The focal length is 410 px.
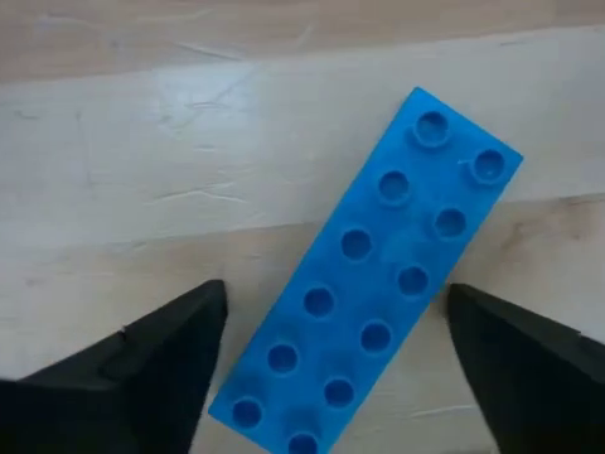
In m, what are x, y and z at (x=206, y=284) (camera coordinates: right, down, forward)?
(-0.024, 0.014, 0.102)

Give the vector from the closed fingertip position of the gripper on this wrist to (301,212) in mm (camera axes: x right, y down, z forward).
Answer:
(-10, -23, -9)

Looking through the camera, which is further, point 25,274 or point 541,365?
point 25,274

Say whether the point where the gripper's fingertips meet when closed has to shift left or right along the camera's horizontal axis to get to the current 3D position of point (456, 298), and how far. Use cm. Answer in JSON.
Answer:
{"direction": "right", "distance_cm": 2.8}

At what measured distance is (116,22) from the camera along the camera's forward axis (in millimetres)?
95

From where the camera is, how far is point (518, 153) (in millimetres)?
102

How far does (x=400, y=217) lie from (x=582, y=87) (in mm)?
57

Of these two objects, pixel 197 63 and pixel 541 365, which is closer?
pixel 541 365

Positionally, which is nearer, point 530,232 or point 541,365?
point 541,365

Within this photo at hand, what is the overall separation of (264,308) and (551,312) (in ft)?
0.243

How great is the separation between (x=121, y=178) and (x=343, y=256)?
2.20 inches

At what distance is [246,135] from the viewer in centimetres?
9.9

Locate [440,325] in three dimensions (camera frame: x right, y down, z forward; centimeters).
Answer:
(3.5, 2.5, 10.5)

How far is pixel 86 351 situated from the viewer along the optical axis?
6.7cm

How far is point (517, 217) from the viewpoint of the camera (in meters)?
0.103

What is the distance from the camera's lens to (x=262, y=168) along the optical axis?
9.9 cm

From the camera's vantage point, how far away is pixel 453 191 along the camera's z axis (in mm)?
95

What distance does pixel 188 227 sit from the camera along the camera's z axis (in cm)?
9.9

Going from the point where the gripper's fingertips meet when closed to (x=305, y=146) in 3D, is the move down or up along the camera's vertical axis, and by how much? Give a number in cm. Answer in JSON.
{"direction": "up", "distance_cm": 3.8}

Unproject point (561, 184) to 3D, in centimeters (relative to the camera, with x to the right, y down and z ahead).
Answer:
(6.5, -1.1, 10.3)

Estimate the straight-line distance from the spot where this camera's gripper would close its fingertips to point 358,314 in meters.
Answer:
0.015

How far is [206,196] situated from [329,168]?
31 mm

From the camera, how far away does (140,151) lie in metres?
0.097

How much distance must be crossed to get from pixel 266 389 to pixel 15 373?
0.206 feet

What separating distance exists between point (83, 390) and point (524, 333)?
0.073 metres
